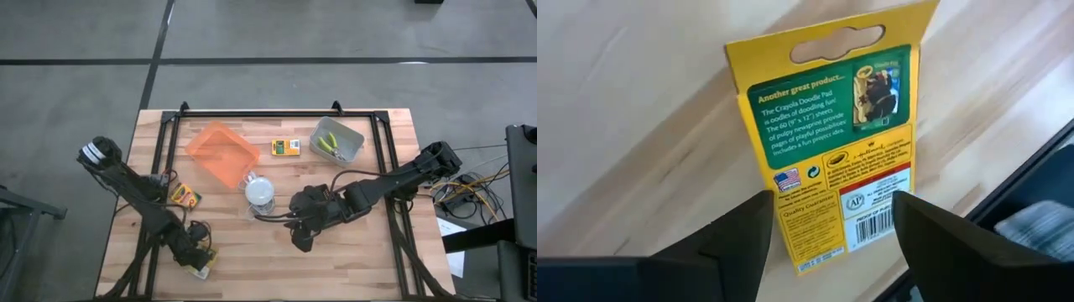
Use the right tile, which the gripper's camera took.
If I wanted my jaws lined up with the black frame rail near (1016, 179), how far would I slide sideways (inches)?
Right: 5.8in.
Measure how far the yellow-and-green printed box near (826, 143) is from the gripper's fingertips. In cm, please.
2.3cm.
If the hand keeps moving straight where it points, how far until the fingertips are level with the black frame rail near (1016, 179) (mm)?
88mm.
